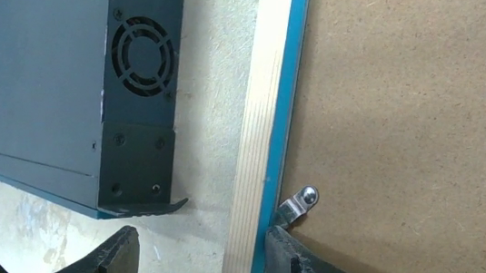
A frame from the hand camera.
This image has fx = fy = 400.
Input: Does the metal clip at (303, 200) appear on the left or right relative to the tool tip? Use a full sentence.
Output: Relative to my fingers, the metal clip at (303, 200) is on my right.
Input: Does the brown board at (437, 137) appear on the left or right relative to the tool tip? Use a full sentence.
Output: Relative to my fingers, the brown board at (437, 137) is on my right.
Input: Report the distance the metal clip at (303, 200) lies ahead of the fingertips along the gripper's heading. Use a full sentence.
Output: The approach-axis offset between the TCP and the metal clip at (303, 200) is 0.8 cm.
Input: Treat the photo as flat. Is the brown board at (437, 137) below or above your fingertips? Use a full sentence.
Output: In the photo, the brown board at (437, 137) is above the fingertips.
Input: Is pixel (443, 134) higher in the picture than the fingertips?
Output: Yes.
